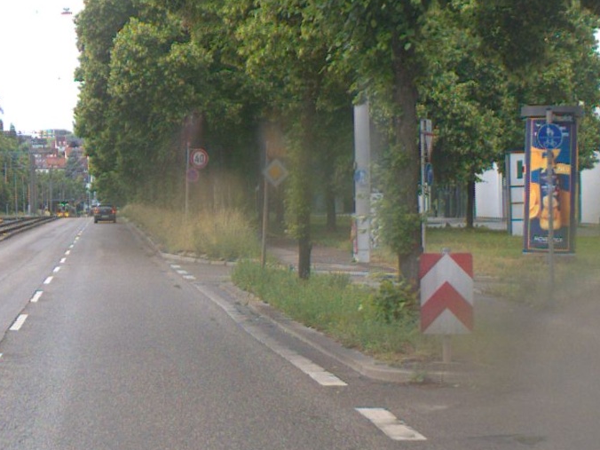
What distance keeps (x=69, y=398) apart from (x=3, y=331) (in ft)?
20.6

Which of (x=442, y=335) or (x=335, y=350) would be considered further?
(x=335, y=350)

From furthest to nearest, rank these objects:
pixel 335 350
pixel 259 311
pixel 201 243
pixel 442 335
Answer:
pixel 201 243 > pixel 259 311 > pixel 335 350 > pixel 442 335

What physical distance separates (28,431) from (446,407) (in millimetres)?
3358

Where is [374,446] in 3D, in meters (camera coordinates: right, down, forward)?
(0.47, 1.37, 9.39)

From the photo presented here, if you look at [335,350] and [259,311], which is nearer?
[335,350]

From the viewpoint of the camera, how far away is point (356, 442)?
955 cm

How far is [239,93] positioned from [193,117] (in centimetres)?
191

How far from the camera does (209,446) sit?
363 inches

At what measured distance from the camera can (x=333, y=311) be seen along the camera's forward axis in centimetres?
1895

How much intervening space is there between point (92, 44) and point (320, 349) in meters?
38.6

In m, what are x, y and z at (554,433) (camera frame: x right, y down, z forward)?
(1.75, 1.38, 10.21)

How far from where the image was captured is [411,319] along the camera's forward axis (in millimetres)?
16379

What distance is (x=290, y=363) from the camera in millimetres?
14327

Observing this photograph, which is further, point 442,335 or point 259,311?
point 259,311

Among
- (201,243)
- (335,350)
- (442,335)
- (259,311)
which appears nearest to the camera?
(442,335)

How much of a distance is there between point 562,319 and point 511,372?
301 inches

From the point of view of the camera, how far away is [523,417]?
10.8 metres

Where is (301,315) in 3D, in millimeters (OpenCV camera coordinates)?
(14, 1174, 19668)

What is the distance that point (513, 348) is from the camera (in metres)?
14.4

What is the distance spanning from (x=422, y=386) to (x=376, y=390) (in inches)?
18.7

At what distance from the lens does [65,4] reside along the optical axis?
59340 millimetres

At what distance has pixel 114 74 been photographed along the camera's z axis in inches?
1959
